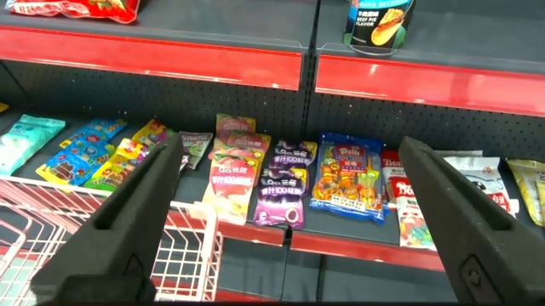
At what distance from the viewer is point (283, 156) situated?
0.71 m

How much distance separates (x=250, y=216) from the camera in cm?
61.0

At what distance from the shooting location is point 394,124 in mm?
698

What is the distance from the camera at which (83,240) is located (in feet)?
0.25

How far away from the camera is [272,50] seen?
29.4cm

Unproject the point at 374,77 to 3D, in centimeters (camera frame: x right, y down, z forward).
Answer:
(10.7, -8.7, 28.9)

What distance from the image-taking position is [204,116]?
0.77 meters

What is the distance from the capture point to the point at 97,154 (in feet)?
2.36

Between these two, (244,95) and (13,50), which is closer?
(13,50)

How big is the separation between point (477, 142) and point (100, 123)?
3.363ft

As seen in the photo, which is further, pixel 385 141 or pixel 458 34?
pixel 385 141

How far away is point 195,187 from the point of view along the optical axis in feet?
2.18

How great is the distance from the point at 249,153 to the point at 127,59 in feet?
1.31

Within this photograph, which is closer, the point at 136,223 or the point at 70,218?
the point at 136,223

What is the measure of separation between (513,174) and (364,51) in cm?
67.2

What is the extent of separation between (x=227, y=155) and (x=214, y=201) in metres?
0.12

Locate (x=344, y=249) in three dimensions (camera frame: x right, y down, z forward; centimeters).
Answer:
(15.3, 19.2, 58.8)

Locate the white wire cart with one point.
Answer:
(192, 246)
